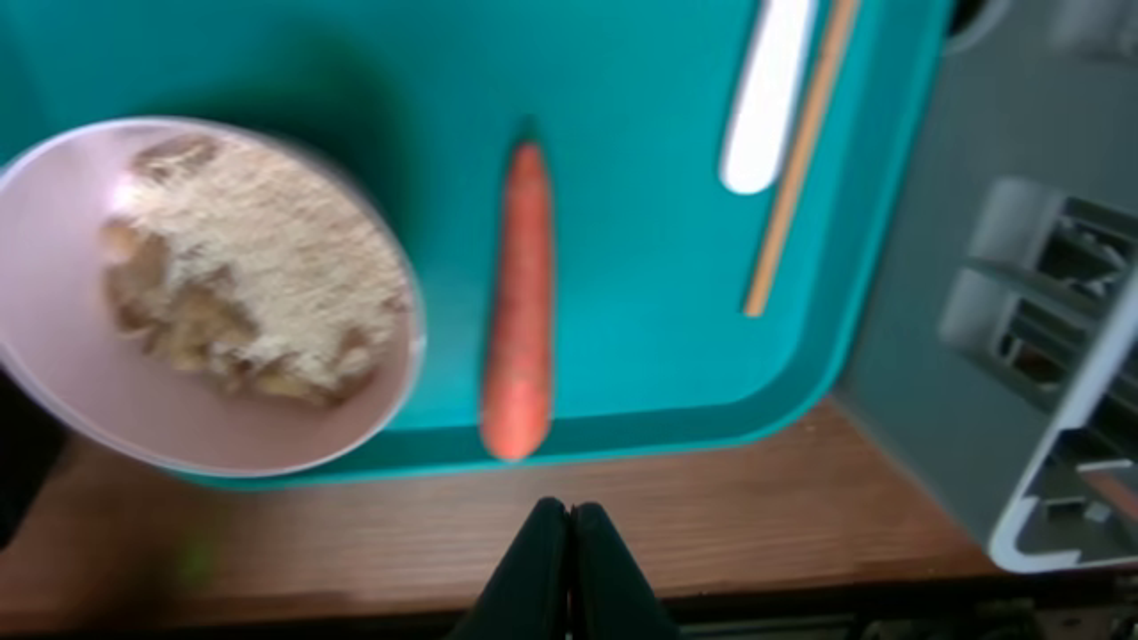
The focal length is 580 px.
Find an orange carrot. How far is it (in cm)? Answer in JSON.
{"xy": [520, 361], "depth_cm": 22.1}
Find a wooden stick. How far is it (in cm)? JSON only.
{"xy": [824, 82], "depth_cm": 20.2}
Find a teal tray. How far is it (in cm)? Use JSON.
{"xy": [400, 82], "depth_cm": 18.7}
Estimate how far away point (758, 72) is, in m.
0.19
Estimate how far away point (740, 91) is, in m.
0.20
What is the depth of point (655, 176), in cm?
21.5
